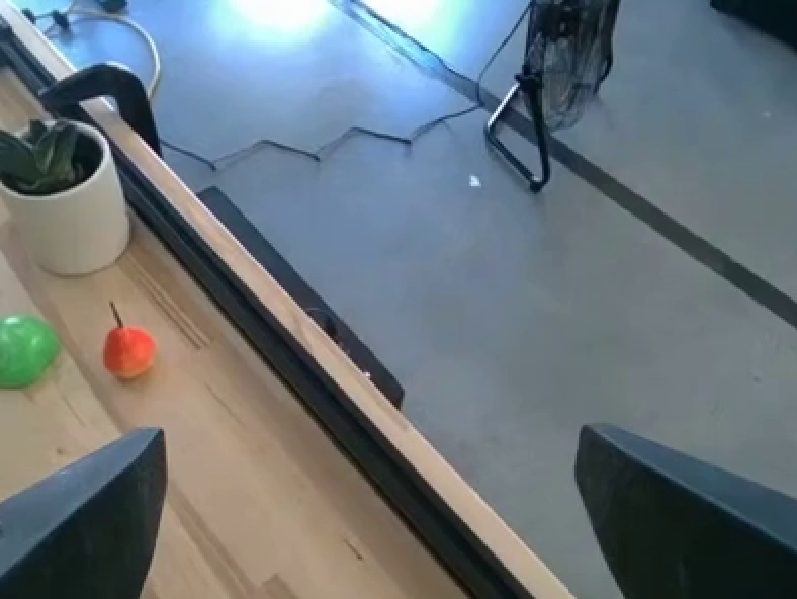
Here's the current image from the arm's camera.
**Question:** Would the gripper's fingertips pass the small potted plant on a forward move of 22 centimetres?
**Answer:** Nope

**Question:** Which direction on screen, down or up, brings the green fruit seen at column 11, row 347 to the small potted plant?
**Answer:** up

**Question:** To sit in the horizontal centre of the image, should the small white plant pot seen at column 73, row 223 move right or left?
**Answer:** right

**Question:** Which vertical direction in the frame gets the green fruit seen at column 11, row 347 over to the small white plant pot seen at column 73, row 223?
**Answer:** up

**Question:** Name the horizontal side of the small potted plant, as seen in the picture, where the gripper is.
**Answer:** right

